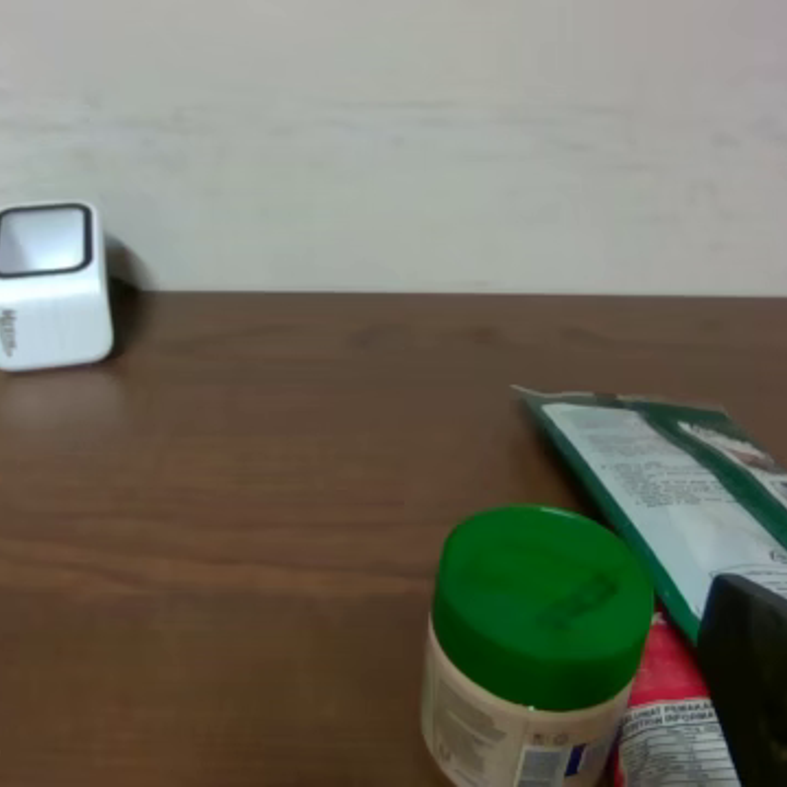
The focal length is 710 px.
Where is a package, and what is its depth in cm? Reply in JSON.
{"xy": [715, 514], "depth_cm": 29.6}
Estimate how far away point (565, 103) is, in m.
0.524
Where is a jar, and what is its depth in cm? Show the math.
Pixel: (541, 602)
Edges: (430, 636), (638, 666)
Apparent size = √((638 - 430)² + (666 - 636)²) = 210 px
Real size ≈ 6.0 cm
Distance = focal length × real size / apparent size = 710 × 6.0 / 210 = 20.3 cm
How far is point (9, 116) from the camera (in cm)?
55.1
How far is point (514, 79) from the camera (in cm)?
51.7
